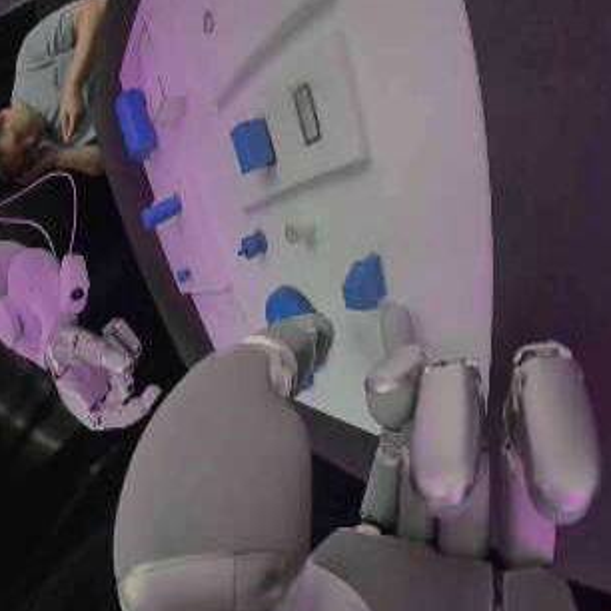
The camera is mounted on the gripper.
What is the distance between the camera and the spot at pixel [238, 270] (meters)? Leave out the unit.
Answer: 0.262
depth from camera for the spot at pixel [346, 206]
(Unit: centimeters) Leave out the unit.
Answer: 14.6
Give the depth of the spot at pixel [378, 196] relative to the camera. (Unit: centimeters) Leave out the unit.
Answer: 13.0
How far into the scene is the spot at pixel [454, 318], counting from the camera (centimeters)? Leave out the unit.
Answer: 13.0
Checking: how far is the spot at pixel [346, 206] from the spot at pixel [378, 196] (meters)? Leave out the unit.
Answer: 0.021
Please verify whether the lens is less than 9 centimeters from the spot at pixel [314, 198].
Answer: no
